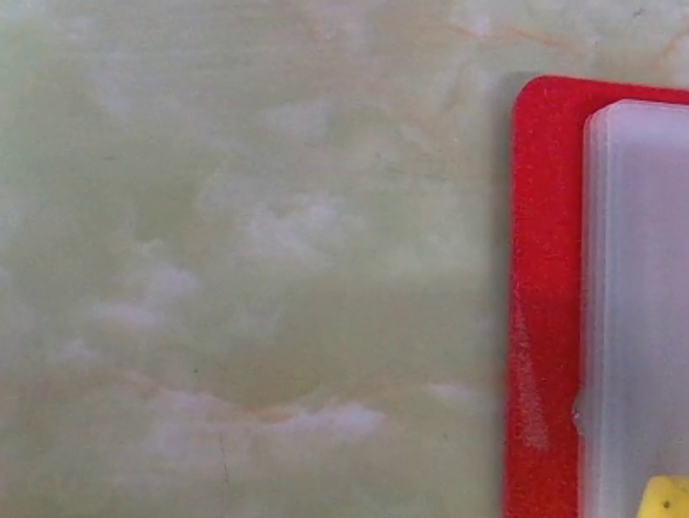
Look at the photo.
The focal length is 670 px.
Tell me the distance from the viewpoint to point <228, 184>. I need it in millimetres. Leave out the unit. 106
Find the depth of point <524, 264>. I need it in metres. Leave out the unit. 0.110
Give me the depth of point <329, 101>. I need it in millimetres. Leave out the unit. 111
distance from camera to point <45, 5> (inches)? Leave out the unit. 4.2
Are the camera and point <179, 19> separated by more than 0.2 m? Nope
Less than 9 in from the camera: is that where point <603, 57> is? Yep
